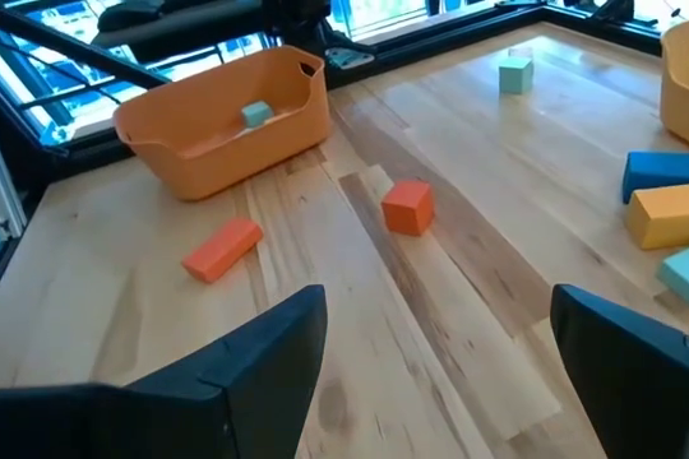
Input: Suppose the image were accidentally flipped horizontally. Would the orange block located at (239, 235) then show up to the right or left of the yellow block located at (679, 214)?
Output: right
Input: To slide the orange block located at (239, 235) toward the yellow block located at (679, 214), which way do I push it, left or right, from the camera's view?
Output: right
